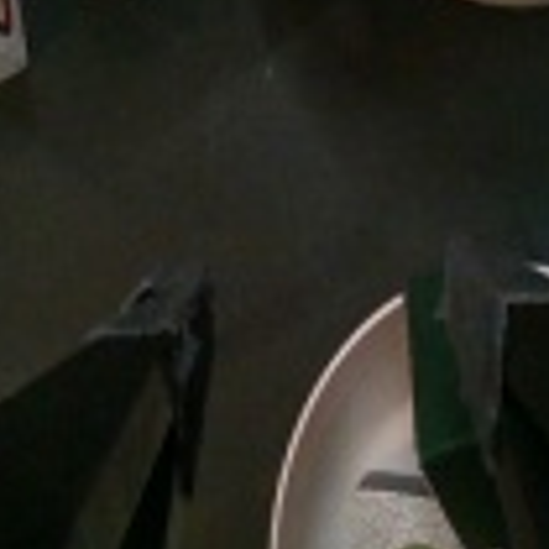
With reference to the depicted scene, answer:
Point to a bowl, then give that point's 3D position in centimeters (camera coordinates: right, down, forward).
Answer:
(326,530), at (1.3, 4.8, 21.1)

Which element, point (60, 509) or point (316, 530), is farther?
point (316, 530)

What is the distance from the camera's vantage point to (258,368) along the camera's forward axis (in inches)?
9.34

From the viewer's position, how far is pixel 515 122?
8.50 inches

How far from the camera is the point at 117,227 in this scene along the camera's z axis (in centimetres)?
25.1

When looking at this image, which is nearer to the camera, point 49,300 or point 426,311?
point 426,311

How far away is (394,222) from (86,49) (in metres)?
0.10

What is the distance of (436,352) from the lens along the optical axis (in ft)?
0.55

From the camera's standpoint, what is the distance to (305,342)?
23.3 centimetres

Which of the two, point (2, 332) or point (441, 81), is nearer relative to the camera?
point (441, 81)

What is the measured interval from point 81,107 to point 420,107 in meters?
0.11

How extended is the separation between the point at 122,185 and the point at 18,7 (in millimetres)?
57

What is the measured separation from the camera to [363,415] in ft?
0.69

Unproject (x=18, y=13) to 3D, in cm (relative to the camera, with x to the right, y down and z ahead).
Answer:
(-8.2, -6.3, 25.9)

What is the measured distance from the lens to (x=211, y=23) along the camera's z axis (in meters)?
0.24

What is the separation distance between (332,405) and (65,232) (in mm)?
102

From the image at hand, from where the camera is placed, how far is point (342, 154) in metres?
0.23

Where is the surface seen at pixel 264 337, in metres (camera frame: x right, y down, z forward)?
(-0.003, 0.013, 0.237)
